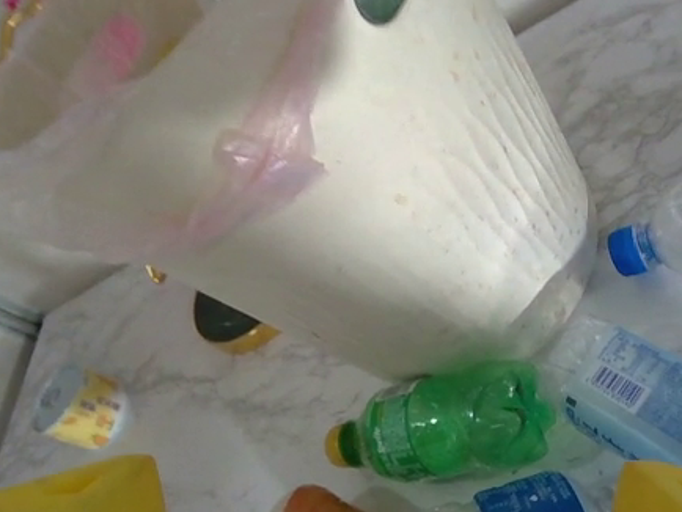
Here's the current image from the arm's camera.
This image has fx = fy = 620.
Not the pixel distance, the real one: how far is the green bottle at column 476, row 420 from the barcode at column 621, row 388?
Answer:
The distance is about 82 millimetres.
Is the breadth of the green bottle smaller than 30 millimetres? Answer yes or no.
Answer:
No
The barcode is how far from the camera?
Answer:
About 303 millimetres.
